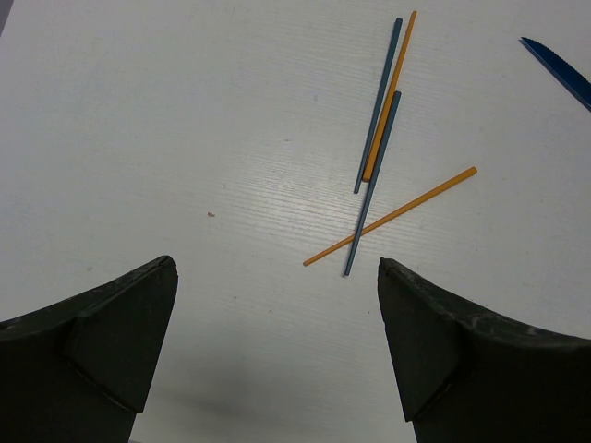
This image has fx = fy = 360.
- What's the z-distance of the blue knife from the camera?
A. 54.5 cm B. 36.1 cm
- B
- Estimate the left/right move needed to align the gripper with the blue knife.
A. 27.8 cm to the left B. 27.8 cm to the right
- B
